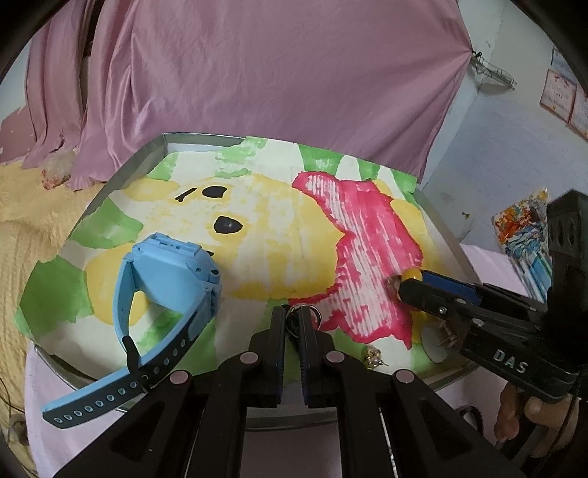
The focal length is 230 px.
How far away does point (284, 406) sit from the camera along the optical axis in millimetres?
94

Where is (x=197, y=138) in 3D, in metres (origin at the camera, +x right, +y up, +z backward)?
(-0.105, 0.131, -0.213)

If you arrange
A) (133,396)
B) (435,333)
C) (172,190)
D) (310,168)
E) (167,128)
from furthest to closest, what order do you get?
(167,128) → (310,168) → (172,190) → (435,333) → (133,396)

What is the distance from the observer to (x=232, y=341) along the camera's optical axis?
0.383 ft

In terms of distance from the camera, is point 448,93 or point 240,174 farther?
point 448,93

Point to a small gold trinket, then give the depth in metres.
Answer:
(373, 356), 0.130 metres

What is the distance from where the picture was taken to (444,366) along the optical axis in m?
0.13

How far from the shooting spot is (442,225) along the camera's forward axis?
0.23 m

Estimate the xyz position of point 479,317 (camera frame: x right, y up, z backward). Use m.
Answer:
(0.111, -0.036, -0.095)

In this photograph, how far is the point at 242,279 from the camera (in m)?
0.14

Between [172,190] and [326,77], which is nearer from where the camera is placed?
[172,190]

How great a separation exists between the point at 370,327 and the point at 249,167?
19.1 centimetres

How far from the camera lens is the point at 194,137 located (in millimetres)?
211

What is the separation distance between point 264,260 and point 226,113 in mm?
729

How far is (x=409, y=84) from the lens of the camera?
2.092 ft

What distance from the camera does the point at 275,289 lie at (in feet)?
0.48

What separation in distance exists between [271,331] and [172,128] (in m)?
0.76

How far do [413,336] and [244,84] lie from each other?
32.44 inches

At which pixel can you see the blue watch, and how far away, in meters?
[169, 279], 0.097 meters

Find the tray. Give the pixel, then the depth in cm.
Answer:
[121,177], 14.5 cm
